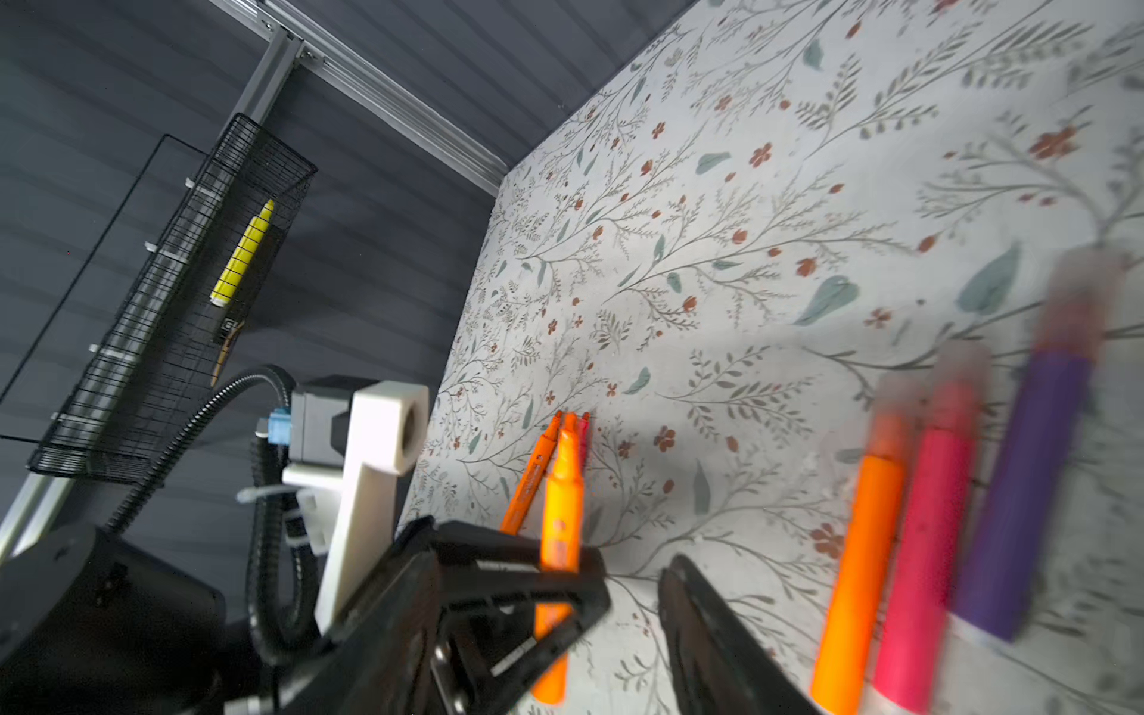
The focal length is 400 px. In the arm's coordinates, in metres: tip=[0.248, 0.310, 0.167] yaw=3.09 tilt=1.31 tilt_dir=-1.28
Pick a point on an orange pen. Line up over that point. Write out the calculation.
Orange pen: pixel (840, 671)
Spot straight below the gripper: (826, 625)
Error right in the picture ≈ 0.005 m
Error up in the picture ≈ -0.015 m
Picture right, in the arm's axes = (cos(yaw), sin(yaw)) = (cos(3.09), sin(3.09)) = (-0.999, 0.052)
Picture up, in the arm's axes = (-sin(yaw), cos(yaw)) = (-0.052, -0.999)
Move = error right × picture right + error up × picture up = 0.005 × (-0.999, 0.052) + (-0.015) × (-0.052, -0.999) = (-0.004, 0.015) m
Target = tip + move = (0.248, 0.310) + (-0.004, 0.015) = (0.244, 0.325) m
Distance to move = √((-0.004)² + 0.015²) = 0.016 m
Lined up before moving (within 0.02 m)? 0.016 < 0.02, so yes
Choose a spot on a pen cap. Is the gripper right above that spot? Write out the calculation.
Pen cap: pixel (959, 378)
Spot straight below the gripper: (826, 625)
Error right in the picture ≈ 0.084 m
Error up in the picture ≈ 0.069 m
Picture right, in the arm's axes = (cos(yaw), sin(yaw)) = (cos(3.09), sin(3.09)) = (-0.999, 0.052)
Picture up, in the arm's axes = (-sin(yaw), cos(yaw)) = (-0.052, -0.999)
Move = error right × picture right + error up × picture up = 0.084 × (-0.999, 0.052) + 0.069 × (-0.052, -0.999) = (-0.088, -0.065) m
Target = tip + move = (0.248, 0.310) + (-0.088, -0.065) = (0.160, 0.245) m
Distance to move = √((-0.088)² + (-0.065)²) = 0.109 m
Lined up (within 0.02 m)? 0.109 ≥ 0.02, so no
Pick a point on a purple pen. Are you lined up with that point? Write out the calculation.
Purple pen: pixel (991, 594)
Spot straight below the gripper: (826, 625)
Error right in the picture ≈ 0.058 m
Error up in the picture ≈ 0.003 m
Picture right, in the arm's axes = (cos(yaw), sin(yaw)) = (cos(3.09), sin(3.09)) = (-0.999, 0.052)
Picture up, in the arm's axes = (-sin(yaw), cos(yaw)) = (-0.052, -0.999)
Move = error right × picture right + error up × picture up = 0.058 × (-0.999, 0.052) + 0.003 × (-0.052, -0.999) = (-0.058, 0.000) m
Target = tip + move = (0.248, 0.310) + (-0.058, 0.000) = (0.190, 0.310) m
Distance to move = √((-0.058)² + 0.000²) = 0.058 m
Lined up (within 0.02 m)? 0.058 ≥ 0.02, so no
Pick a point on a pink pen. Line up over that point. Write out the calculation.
Pink pen: pixel (943, 468)
Spot straight below the gripper: (826, 625)
Error right in the picture ≈ 0.065 m
Error up in the picture ≈ 0.040 m
Picture right, in the arm's axes = (cos(yaw), sin(yaw)) = (cos(3.09), sin(3.09)) = (-0.999, 0.052)
Picture up, in the arm's axes = (-sin(yaw), cos(yaw)) = (-0.052, -0.999)
Move = error right × picture right + error up × picture up = 0.065 × (-0.999, 0.052) + 0.040 × (-0.052, -0.999) = (-0.067, -0.037) m
Target = tip + move = (0.248, 0.310) + (-0.067, -0.037) = (0.181, 0.273) m
Distance to move = √((-0.067)² + (-0.037)²) = 0.077 m
Lined up before moving (within 0.02 m)? 0.077 ≥ 0.02, so no
